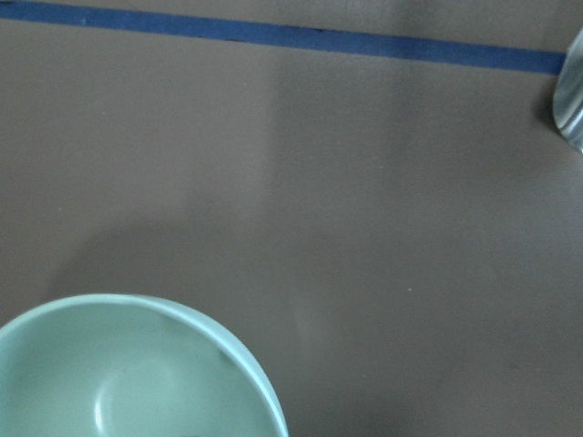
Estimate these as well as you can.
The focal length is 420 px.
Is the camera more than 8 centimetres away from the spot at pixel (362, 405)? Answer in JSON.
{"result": true}

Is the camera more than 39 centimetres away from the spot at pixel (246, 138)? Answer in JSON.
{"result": false}

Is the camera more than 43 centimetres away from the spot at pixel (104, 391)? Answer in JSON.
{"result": false}

